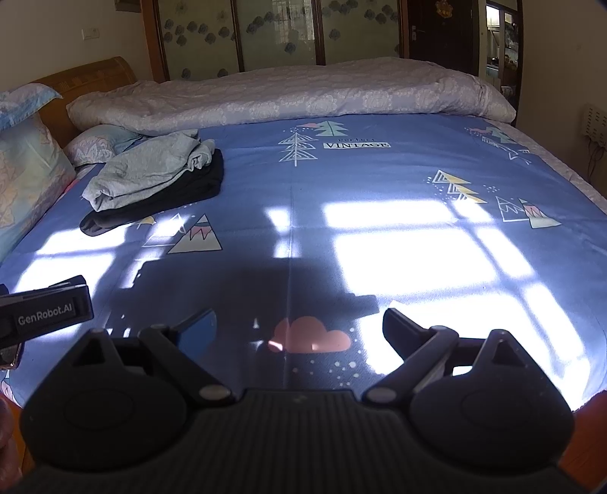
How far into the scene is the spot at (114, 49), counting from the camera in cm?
126.1
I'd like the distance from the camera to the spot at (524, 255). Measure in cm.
32.2
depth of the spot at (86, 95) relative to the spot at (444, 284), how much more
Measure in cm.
64.3
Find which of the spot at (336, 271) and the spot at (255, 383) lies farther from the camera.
spot at (336, 271)
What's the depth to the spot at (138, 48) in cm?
153.0
